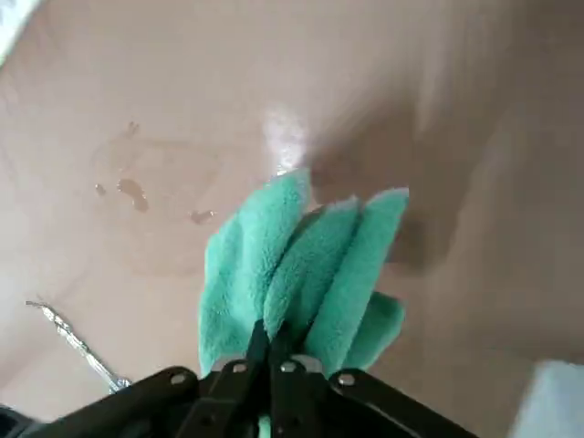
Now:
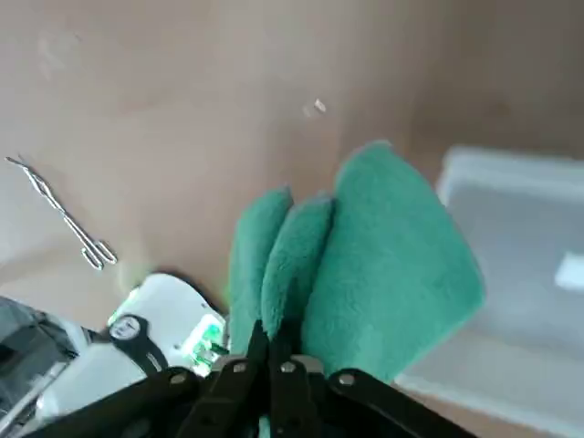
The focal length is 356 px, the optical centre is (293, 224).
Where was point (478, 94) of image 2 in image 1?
out of view
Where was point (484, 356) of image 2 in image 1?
out of view
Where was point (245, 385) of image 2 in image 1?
on the gripper
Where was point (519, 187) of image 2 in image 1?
out of view
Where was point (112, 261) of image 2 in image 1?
hidden
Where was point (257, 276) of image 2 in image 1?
moved
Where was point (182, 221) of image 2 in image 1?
hidden
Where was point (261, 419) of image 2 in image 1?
on the gripper
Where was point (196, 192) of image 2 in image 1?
hidden
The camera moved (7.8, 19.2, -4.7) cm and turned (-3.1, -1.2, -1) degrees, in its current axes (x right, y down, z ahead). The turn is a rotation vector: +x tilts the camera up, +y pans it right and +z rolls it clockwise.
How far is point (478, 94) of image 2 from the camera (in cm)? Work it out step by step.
Same point in image 1: out of view, so can't triangulate
Estimated depth ≈ 31.3 cm
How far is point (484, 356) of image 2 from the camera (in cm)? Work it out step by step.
Same point in image 1: out of view, so can't triangulate
Estimated depth ≈ 45.4 cm
